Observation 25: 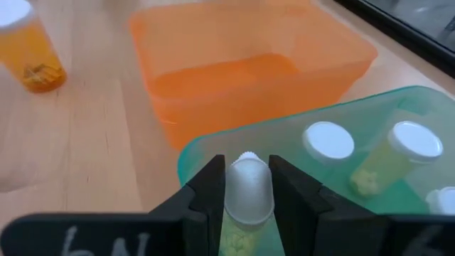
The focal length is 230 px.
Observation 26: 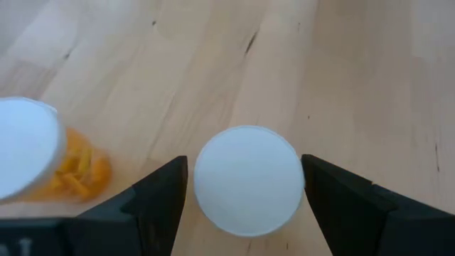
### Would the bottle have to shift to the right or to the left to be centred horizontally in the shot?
right

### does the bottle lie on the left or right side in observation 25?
right

